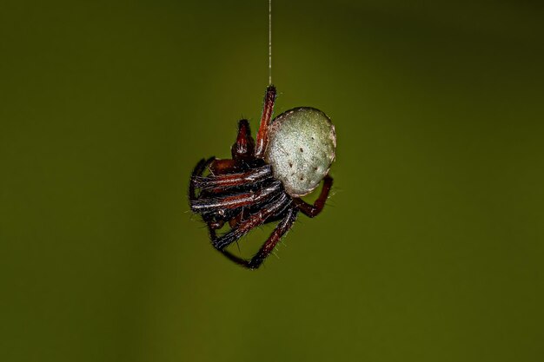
distance camera to the spider: 6.5 centimeters
